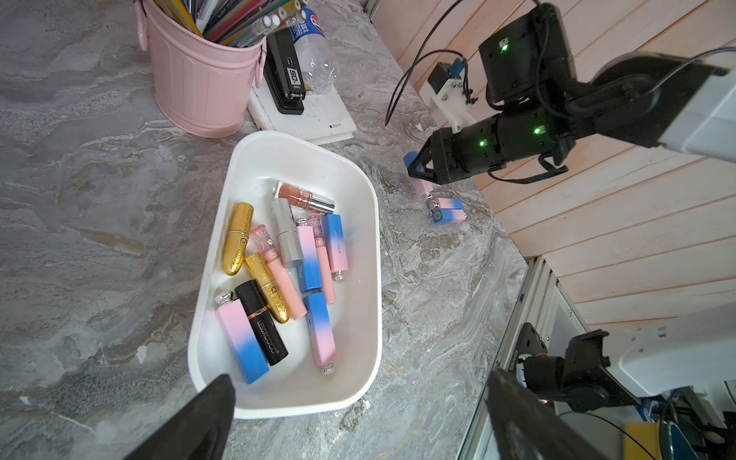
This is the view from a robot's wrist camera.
How far is the fingertip position from the storage box @ (296, 160)?
=> About 10.0 inches.
